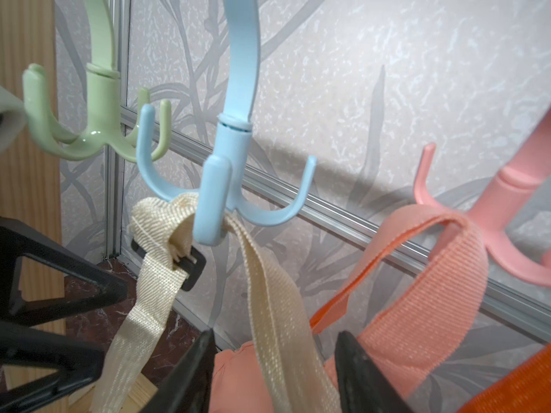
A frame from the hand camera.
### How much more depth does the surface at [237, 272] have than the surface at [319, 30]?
17 centimeters.

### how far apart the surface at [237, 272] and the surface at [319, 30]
45 centimeters.

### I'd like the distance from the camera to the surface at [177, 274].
12 centimeters.

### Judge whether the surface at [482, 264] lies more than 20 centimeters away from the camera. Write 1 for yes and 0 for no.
0

